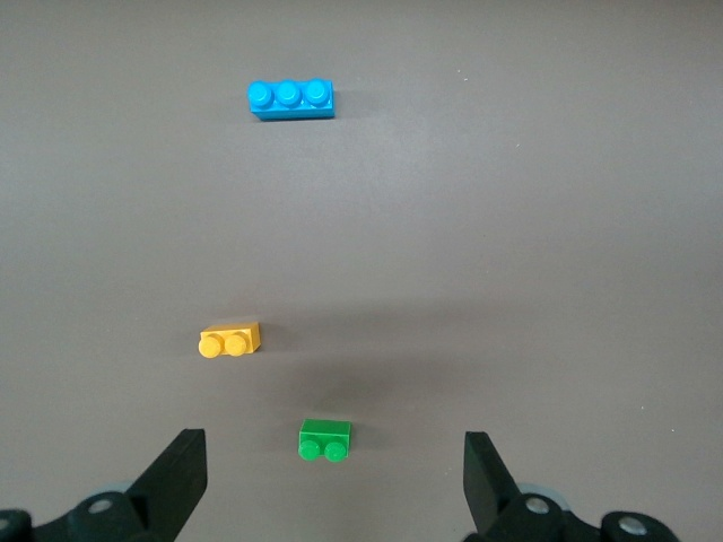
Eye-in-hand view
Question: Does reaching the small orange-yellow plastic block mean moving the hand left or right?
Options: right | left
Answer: left

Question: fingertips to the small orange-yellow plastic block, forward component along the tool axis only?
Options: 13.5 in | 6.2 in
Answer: 13.5 in

